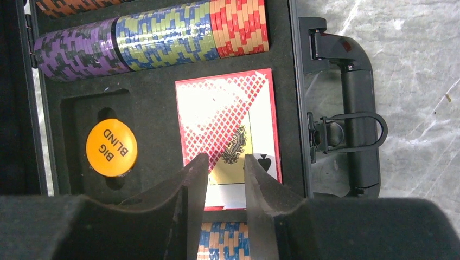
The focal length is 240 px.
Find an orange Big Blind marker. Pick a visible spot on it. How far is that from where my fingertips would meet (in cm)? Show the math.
Where the fingertips would meet: pixel (225, 158), depth ≈ 14.9 cm
Orange Big Blind marker: pixel (110, 141), depth ≈ 19.7 cm
Ahead = object depth - fingertip depth = 19.7 - 14.9 = 4.8 cm
Right of the fingertips ≈ -9.8 cm
Down from the fingertips ≈ -0.8 cm
Total distance = √(ahead² + right² + down²) = √(4.8² + (-9.8)² + (-0.8)²) = 10.9 cm
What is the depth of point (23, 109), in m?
0.190
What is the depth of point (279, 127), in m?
0.156
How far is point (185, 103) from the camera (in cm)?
15.9
